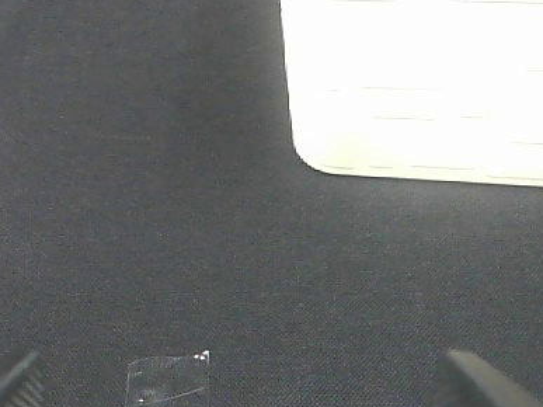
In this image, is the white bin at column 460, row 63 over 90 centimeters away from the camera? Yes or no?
No.

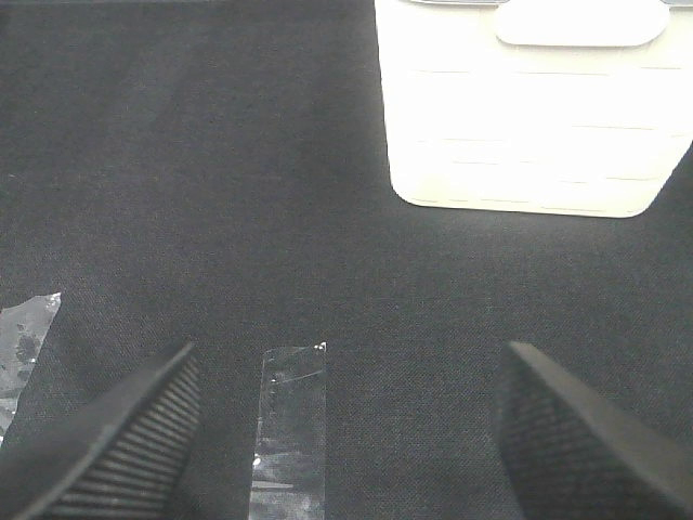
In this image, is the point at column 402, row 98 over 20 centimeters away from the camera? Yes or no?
Yes.

